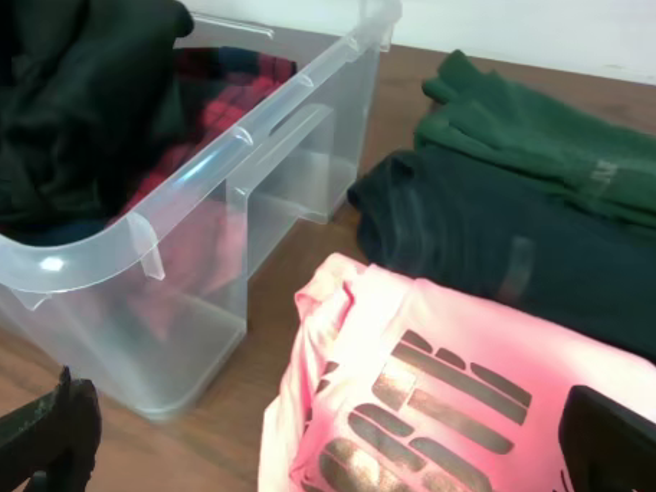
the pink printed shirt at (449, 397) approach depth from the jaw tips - 90 millimeters.
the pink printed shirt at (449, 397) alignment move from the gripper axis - 53 millimeters to the right, 74 millimeters down.
